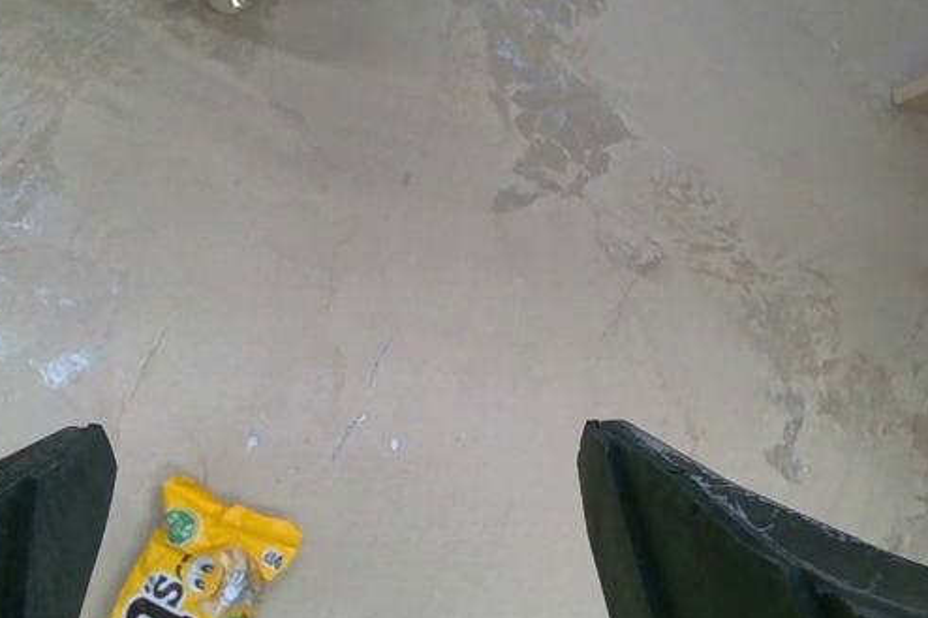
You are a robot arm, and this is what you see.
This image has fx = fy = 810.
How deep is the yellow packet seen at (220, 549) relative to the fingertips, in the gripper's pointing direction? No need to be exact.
Around 7cm forward.
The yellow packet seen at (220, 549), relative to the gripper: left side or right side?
Left!
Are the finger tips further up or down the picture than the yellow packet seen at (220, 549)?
The finger tips are further up in the picture.
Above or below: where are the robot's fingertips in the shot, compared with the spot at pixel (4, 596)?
In the shot, the robot's fingertips are above the spot at pixel (4, 596).
